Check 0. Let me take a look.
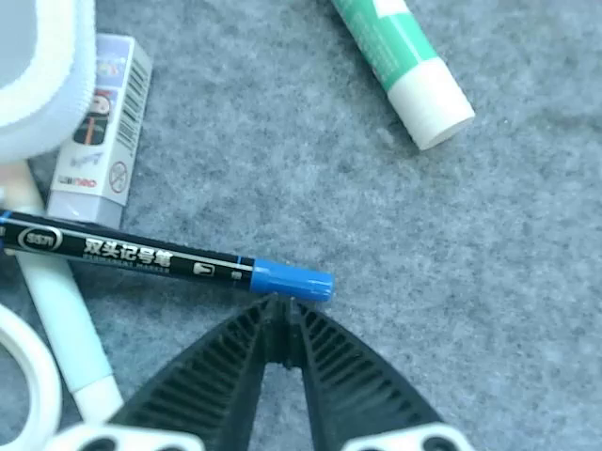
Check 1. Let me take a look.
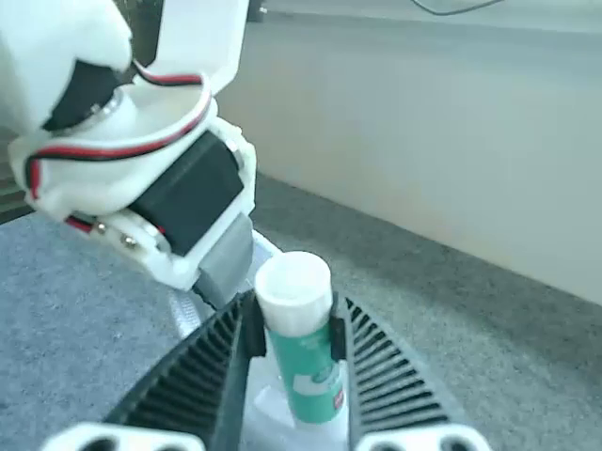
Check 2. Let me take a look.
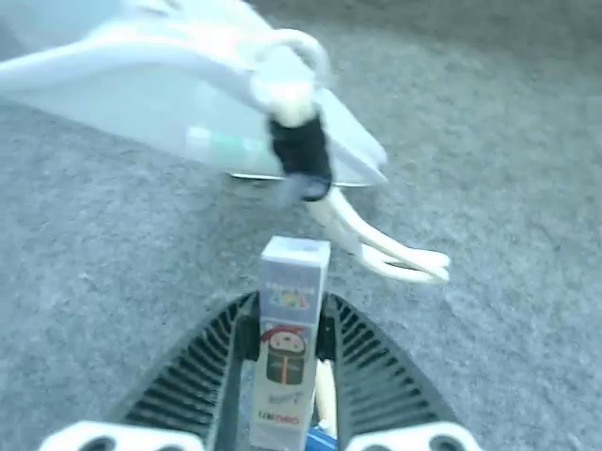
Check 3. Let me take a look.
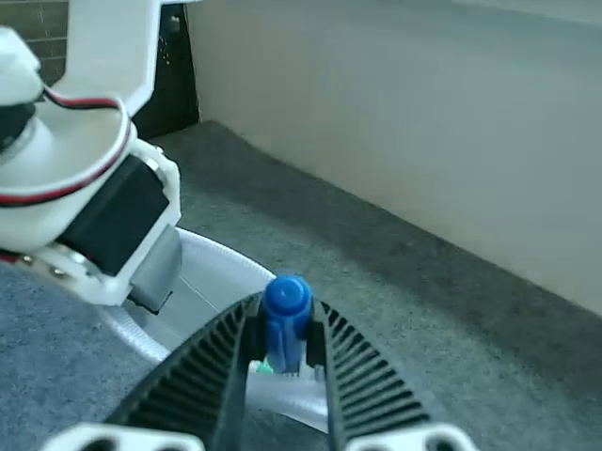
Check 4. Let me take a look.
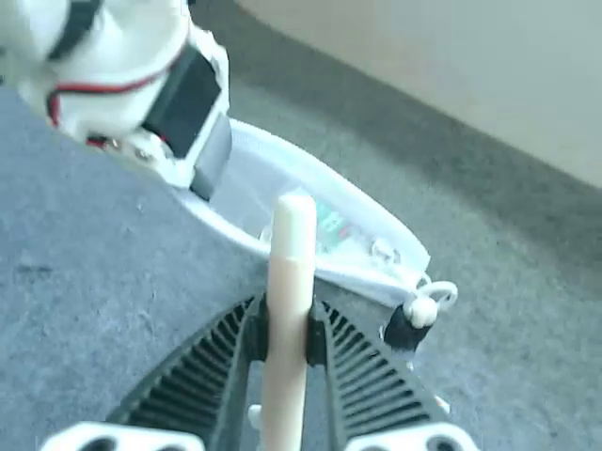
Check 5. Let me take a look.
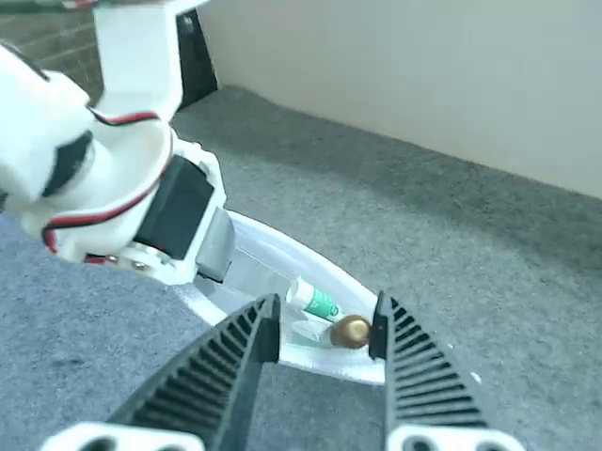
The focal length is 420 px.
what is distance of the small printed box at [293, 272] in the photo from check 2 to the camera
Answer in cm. Approx. 11.6cm
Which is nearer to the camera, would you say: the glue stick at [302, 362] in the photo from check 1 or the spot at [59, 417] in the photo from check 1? The glue stick at [302, 362] in the photo from check 1
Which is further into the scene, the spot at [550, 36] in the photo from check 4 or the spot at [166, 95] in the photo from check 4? The spot at [550, 36] in the photo from check 4
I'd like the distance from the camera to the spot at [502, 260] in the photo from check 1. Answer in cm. Approx. 46.1cm
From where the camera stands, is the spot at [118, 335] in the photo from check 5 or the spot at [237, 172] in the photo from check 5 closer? The spot at [118, 335] in the photo from check 5
